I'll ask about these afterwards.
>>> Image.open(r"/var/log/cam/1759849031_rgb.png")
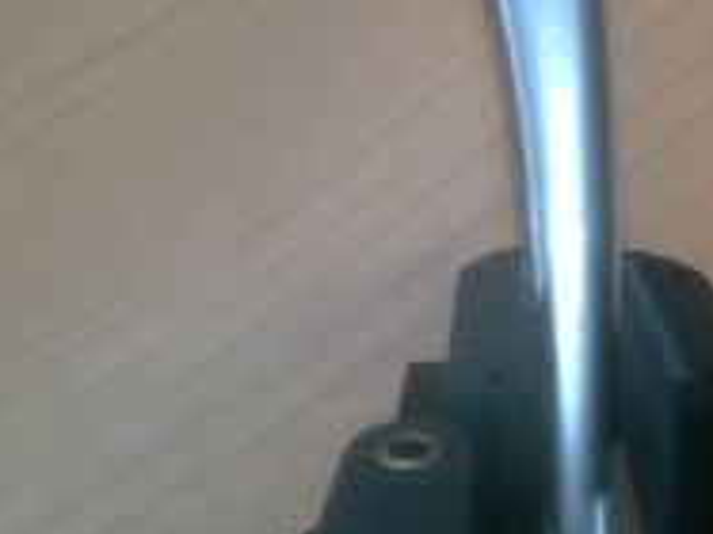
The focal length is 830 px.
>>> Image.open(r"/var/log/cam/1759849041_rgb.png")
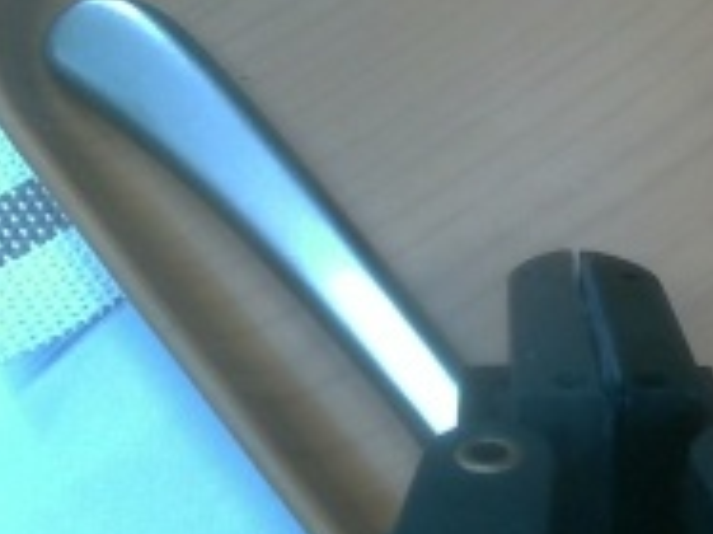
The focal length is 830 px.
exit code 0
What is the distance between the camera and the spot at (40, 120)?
Looking through the camera, the spot at (40, 120) is about 5.1 in away.

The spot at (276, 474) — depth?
The spot at (276, 474) is at a depth of 4.2 in.

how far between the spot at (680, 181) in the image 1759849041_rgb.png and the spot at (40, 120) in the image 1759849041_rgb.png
From the spot at (680, 181) in the image 1759849041_rgb.png to the spot at (40, 120) in the image 1759849041_rgb.png it is 3.7 in.

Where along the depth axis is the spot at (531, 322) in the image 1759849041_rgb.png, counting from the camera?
The spot at (531, 322) in the image 1759849041_rgb.png sits 3.4 in from the camera.

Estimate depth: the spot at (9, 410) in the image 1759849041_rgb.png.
The z-distance from the camera to the spot at (9, 410) in the image 1759849041_rgb.png is 5.0 in.

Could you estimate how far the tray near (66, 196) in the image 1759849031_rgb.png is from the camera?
The tray near (66, 196) in the image 1759849031_rgb.png is at a depth of 4.8 in.

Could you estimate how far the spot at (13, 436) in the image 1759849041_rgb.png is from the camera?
The spot at (13, 436) in the image 1759849041_rgb.png appears at a camera distance of 5.0 in.

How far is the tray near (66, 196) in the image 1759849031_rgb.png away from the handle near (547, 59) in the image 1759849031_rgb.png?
Measured in 3D, the distance from the tray near (66, 196) in the image 1759849031_rgb.png to the handle near (547, 59) in the image 1759849031_rgb.png is 2.7 in.

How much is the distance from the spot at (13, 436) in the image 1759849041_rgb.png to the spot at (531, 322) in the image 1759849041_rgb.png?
The distance separating the spot at (13, 436) in the image 1759849041_rgb.png and the spot at (531, 322) in the image 1759849041_rgb.png is roughly 3.1 in.

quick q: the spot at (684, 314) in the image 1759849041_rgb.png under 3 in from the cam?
nope

